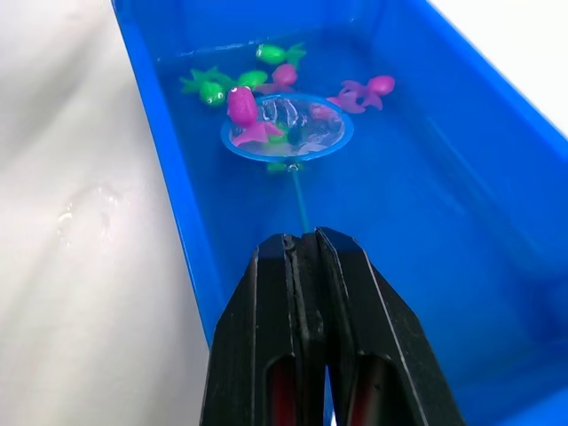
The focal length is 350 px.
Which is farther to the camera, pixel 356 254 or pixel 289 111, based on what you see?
pixel 289 111

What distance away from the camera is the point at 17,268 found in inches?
7.59

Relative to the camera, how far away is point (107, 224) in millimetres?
210

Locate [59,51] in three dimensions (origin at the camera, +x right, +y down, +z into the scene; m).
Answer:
(-0.187, -0.132, 0.286)

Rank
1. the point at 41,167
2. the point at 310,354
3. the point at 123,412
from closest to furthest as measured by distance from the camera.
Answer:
the point at 310,354 → the point at 123,412 → the point at 41,167

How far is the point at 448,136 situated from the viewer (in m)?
0.222

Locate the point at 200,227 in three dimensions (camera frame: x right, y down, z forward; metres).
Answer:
(-0.031, 0.007, 0.128)

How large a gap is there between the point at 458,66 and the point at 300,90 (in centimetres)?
10.2

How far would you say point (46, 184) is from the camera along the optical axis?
0.222 meters

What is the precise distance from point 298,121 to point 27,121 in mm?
197

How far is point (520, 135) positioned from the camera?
0.584 feet

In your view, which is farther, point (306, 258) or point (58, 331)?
point (58, 331)

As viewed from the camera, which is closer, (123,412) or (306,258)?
(306,258)

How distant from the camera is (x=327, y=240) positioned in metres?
0.079

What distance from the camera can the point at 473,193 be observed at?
209mm

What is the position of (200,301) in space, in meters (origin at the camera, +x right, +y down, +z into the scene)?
(-0.028, 0.030, 0.115)

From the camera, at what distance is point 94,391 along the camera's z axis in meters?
0.166

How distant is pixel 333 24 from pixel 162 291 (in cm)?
23.8

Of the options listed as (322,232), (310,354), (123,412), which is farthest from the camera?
(123,412)

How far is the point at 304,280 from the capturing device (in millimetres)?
71

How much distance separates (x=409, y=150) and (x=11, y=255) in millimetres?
249

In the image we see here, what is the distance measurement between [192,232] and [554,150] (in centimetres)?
17.0

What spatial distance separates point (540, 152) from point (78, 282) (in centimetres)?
25.2
